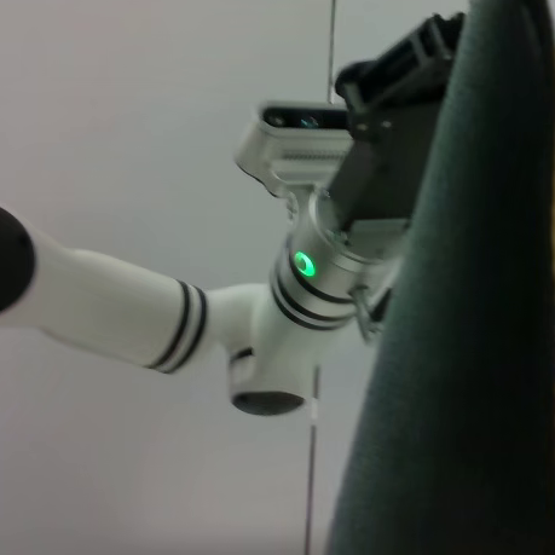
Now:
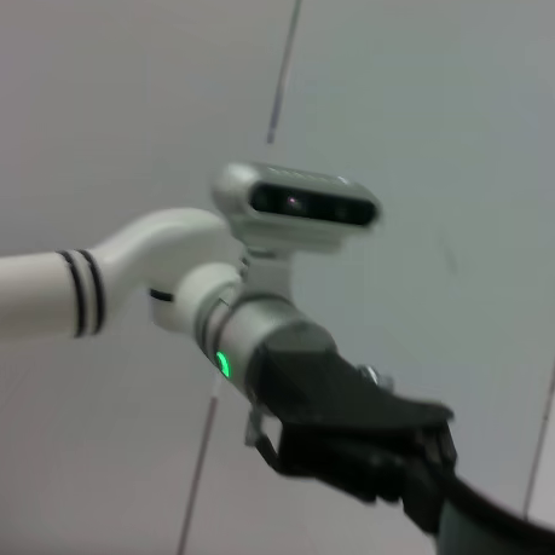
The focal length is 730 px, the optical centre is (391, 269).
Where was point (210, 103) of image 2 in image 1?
[252, 47]
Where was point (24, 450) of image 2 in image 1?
[132, 442]
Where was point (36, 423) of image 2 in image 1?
[139, 412]
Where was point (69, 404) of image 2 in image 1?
[168, 386]
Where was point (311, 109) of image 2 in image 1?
[357, 33]
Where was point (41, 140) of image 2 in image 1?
[90, 117]
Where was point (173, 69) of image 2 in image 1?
[208, 18]
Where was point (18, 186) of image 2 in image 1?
[76, 169]
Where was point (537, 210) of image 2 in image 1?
out of view
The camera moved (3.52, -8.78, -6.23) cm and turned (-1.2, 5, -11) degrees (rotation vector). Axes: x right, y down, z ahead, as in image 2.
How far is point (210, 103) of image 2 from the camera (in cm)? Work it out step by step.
In image 1: (252, 47)
Lens distortion: small
Without the rotation = (252, 47) rotated by (1.2, -5, 11) degrees = (232, -3)
Disparity in y = -3 - 103 = -106 px
Pixels from centre = -3 - 269 = -272 px
Depth = (focal length · move down - pixels from centre · move ahead) / disparity = (730 · (-8.78) - (-272) · (-6.23)) / (-106) = (-6409.4 - 1694.56) / (-106) = -8103.96 / (-106) = 76.5 cm
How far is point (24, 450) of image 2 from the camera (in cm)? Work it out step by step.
In image 1: (132, 442)
Lens distortion: small
Without the rotation = (132, 442) rotated by (1.2, -5, 11) degrees = (31, 372)
Disparity in y = 372 - 450 = -78 px
Pixels from centre = 372 - 269 = 103 px
Depth = (focal length · move down - pixels from centre · move ahead) / disparity = (730 · (-8.78) - 103 · (-6.23)) / (-78) = (-6409.4 - (-641.69)) / (-78) = -5767.71 / (-78) = 73.9 cm
